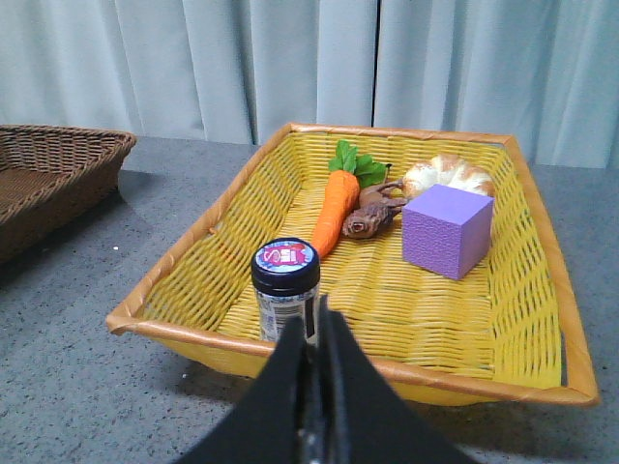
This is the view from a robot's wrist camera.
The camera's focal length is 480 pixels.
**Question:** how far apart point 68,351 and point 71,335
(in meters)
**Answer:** 0.018 m

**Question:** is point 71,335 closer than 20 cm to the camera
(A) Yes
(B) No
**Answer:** B

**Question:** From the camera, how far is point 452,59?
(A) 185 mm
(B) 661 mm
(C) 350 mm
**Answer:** B

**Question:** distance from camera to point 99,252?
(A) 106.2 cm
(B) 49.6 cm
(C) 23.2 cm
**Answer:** B

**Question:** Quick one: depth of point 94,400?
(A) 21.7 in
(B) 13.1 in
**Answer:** B

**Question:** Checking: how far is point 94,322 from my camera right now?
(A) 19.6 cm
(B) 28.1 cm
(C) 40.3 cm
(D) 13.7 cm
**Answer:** C

